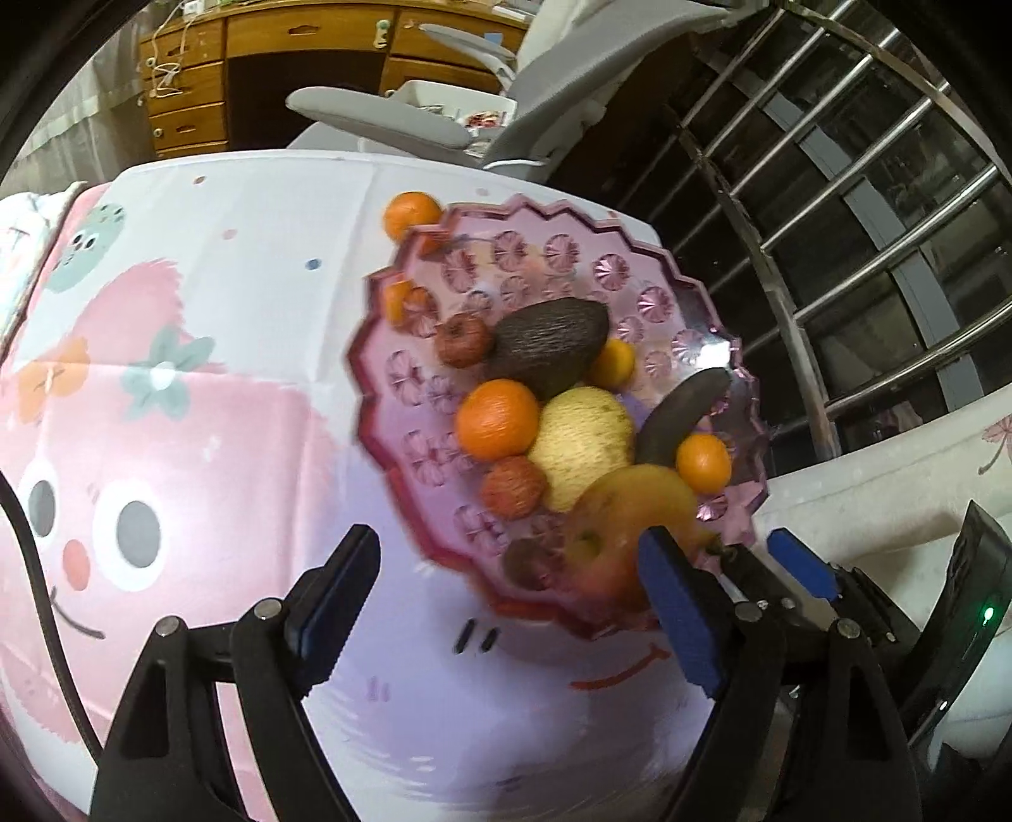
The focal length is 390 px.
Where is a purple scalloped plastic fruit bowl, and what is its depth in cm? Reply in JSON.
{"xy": [518, 255], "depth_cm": 25.2}
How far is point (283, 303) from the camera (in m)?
0.228
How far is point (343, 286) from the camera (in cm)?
24.7
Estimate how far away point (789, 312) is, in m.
0.357
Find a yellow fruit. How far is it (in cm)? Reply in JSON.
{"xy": [585, 435], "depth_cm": 19.2}
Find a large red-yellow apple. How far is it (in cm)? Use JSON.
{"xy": [634, 497], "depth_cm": 14.6}
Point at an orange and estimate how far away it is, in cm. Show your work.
Location: (497, 418)
Edges: (456, 430), (538, 408)
Apparent size = √((538 − 456)² + (430 − 408)²) = 85 px
Physical size ≈ 4.4 cm
Depth = focal length × physical size / apparent size = 390 × 4.4 / 85 = 20.2 cm
